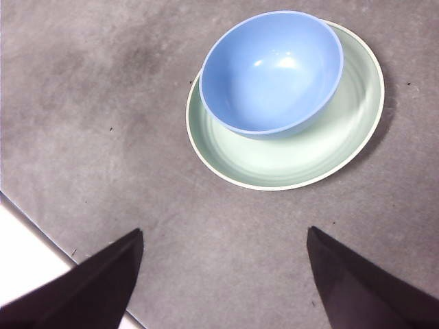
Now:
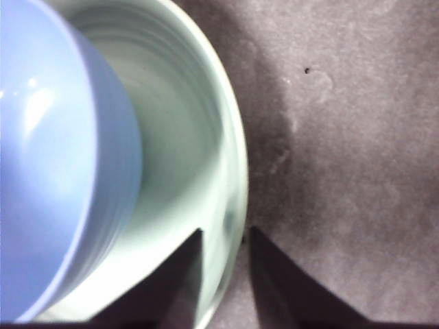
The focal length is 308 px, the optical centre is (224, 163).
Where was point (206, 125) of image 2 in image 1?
[356, 93]
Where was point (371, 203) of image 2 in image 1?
[427, 140]
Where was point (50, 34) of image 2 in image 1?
[302, 35]
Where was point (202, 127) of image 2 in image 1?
[353, 93]
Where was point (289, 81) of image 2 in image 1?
[399, 85]
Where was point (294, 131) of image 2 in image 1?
[397, 106]
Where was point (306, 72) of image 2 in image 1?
[408, 84]
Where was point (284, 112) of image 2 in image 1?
[394, 97]
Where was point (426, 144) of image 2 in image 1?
out of view
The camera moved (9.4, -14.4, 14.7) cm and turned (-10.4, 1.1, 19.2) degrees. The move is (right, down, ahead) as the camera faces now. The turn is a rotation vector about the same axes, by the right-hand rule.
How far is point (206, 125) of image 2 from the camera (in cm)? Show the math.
Same point in image 1: (356, 93)
Lens distortion: small
Without the rotation = (356, 93) rotated by (10.4, -1.1, -19.2) degrees = (317, -10)
Disparity in y = -10 − 125 = -135 px
Pixels from centre = -10 − 163 = -173 px
Depth = (focal length × move down − pixels from centre × move ahead) ÷ disparity = (308 × (-14.4) − (-173) × 14.7) ÷ (-135) = (-4435.2 − (-2543.1)) ÷ (-135) = -1892.1 ÷ (-135) = 14.0 cm
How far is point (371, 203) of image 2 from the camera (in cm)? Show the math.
Same point in image 1: (427, 140)
Lens distortion: small
Without the rotation = (427, 140) rotated by (10.4, -1.1, -19.2) degrees = (400, 16)
Disparity in y = 16 − 203 = -187 px
Pixels from centre = 16 − 163 = -147 px
Depth = (focal length × move down − pixels from centre × move ahead) ÷ disparity = (308 × (-14.4) − (-147) × 14.7) ÷ (-187) = (-4435.2 − (-2160.9)) ÷ (-187) = -2274.3 ÷ (-187) = 12.2 cm
